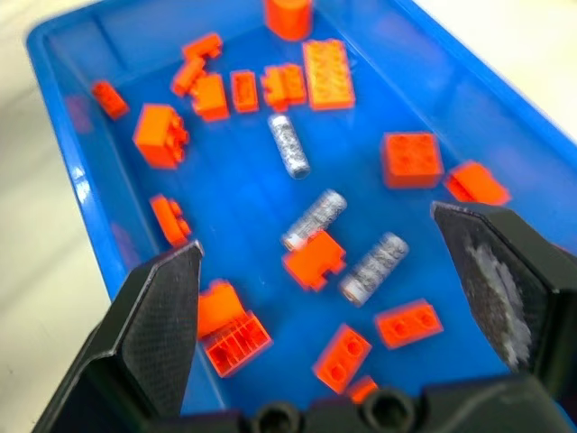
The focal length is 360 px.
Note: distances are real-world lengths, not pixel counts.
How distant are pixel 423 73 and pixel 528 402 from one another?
0.222 m

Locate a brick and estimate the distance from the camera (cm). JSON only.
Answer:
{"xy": [313, 258], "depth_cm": 19.8}

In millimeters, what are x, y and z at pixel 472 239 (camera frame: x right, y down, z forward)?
(43, 5, 81)

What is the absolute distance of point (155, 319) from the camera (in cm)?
7.2

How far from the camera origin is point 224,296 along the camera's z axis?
0.189 meters

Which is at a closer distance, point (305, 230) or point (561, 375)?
point (561, 375)

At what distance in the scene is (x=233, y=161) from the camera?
23.9 cm

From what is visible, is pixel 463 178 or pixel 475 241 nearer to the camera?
pixel 475 241

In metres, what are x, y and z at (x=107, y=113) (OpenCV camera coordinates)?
(-0.124, -0.072, 0.247)

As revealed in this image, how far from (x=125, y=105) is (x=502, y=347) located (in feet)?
0.852

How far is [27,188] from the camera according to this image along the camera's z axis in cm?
23.0

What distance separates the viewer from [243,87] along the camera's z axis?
0.251m

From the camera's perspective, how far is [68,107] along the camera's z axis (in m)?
0.197

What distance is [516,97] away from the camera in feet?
0.598

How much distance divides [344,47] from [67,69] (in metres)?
0.196

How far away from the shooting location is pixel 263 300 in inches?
7.90

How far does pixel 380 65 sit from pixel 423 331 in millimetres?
182

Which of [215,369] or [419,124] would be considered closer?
[215,369]
